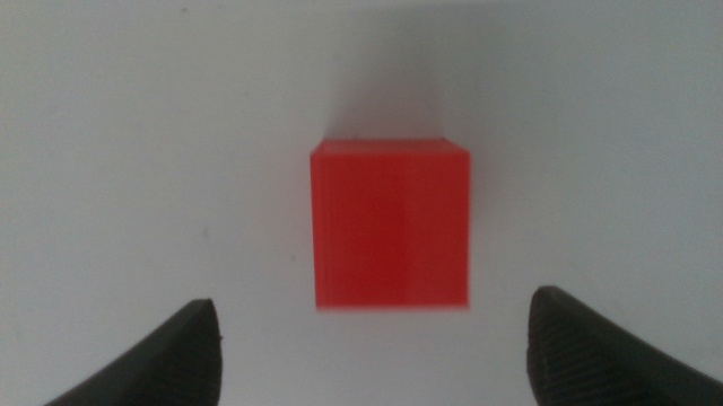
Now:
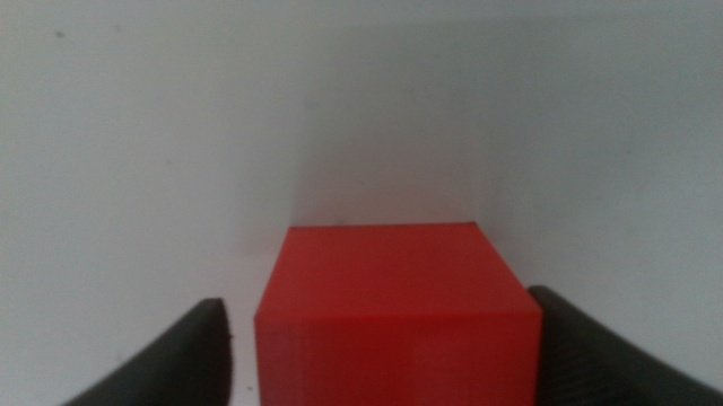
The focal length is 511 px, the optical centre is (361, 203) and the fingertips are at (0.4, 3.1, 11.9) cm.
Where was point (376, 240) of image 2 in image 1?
[379, 144]
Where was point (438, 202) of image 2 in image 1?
[419, 124]
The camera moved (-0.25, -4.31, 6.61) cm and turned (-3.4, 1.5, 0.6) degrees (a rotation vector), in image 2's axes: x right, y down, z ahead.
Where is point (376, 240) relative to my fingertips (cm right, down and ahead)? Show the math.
Same point in image 1: (379, 144)
Lens distortion: small
Corrected for the turn = (379, 144) rotated by (3.4, -1.5, -0.6) degrees = (365, 113)
Parallax in y = 113 - 240 = -127 px
Pixels from centre = 113 - 203 = -90 px
Depth = (focal length * move down - pixels from centre * move ahead) / parallax = (511 * (-4.31) - (-90) * 6.61) / (-127) = (-2202.41 - (-594.9)) / (-127) = -1607.51 / (-127) = 12.7 cm
Right of the camera = (x - centre x) * depth / focal length = (376 - 361) * 12.7 / 511 = 0.4 cm
Down from the camera = (y - centre y) * depth / focal length = (240 - 203) * 12.7 / 511 = 0.9 cm
From the fingertips = (right, down, depth) - fingertips = (0.4, 0.9, 12.7) - (0.4, 3.1, 11.9) = (0.0, -2.2, 0.8) cm
Between the fingers? no
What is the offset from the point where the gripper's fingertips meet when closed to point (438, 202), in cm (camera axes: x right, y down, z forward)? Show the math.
Same point in image 1: (419, 124)
Lens distortion: small
Corrected for the turn = (419, 124) rotated by (3.4, -1.5, -0.6) degrees = (405, 92)
Parallax in y = 92 - 202 = -110 px
Pixels from centre = 92 - 203 = -111 px
Depth = (focal length * move down - pixels from centre * move ahead) / parallax = (511 * (-4.31) - (-111) * 6.61) / (-110) = (-2202.41 - (-733.71)) / (-110) = -1468.7 / (-110) = 13.4 cm
Right of the camera = (x - centre x) * depth / focal length = (438 - 361) * 13.4 / 511 = 2.0 cm
Down from the camera = (y - centre y) * depth / focal length = (202 - 203) * 13.4 / 511 = 0.0 cm
From the fingertips = (right, down, depth) - fingertips = (2.0, 0.0, 13.4) - (0.4, 3.1, 11.9) = (1.6, -3.1, 1.5) cm
Between the fingers? no
